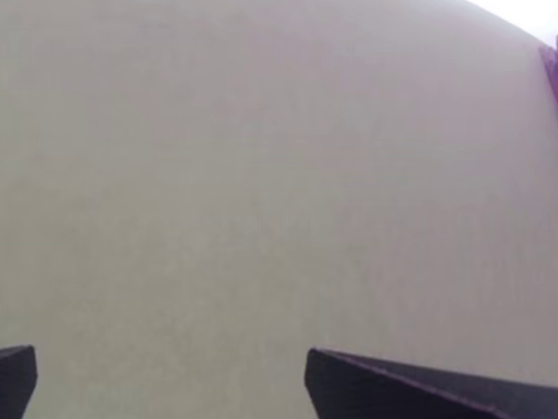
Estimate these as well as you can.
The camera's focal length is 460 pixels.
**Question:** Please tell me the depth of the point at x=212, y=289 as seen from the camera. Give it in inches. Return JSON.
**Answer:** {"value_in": 9.8}

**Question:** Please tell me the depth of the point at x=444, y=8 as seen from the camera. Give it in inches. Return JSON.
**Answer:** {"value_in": 20.0}

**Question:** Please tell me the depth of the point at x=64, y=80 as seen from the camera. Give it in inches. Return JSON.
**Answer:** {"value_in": 9.6}

